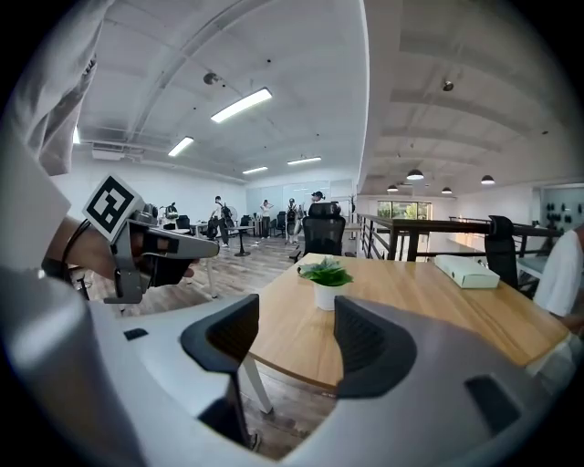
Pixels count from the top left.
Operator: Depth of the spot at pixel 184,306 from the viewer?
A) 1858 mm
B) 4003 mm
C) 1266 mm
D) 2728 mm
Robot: C)
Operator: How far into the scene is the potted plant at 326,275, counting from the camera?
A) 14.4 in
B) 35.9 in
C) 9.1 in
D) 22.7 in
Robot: A)
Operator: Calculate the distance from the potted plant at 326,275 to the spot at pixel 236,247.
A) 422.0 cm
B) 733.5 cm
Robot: A)
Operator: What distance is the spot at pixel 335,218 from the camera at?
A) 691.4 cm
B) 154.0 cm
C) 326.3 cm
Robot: B)
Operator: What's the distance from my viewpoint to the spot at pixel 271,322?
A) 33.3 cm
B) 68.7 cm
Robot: A)
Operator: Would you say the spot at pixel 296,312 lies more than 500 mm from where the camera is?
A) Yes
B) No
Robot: B)
